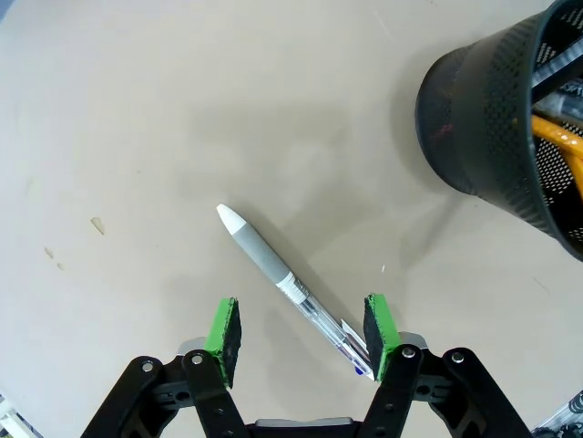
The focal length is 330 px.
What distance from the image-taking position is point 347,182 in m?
0.162

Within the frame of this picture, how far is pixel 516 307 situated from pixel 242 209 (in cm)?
18.4

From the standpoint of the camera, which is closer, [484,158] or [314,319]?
[484,158]

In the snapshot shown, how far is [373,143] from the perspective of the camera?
0.156 metres

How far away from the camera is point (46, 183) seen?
0.571 ft

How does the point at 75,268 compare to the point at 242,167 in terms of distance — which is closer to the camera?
the point at 242,167

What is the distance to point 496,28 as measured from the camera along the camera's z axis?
13.2 cm

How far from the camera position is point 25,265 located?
19.5cm

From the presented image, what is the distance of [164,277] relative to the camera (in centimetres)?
18.5

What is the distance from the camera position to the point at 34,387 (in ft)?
0.797

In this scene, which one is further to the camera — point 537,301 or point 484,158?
point 537,301

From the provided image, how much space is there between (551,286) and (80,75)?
0.327m

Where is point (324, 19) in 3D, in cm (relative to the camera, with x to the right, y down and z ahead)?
(1.6, -10.0, 14.0)

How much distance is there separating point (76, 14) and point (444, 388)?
264 millimetres

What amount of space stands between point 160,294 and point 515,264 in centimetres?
21.8

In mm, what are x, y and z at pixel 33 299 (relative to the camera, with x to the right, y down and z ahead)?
(-208, 61, 203)

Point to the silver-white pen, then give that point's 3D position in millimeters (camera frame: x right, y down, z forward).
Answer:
(283, 279), at (-4, 29, 171)

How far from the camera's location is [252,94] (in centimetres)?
15.3
